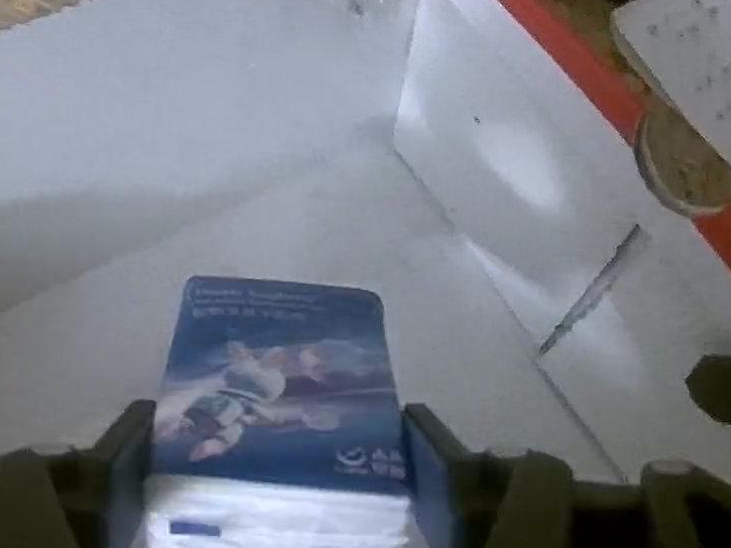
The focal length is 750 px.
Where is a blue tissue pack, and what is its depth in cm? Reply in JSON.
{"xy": [277, 393], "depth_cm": 13.9}
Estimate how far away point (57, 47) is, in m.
0.17
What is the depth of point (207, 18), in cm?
19.1
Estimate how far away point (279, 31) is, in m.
0.21
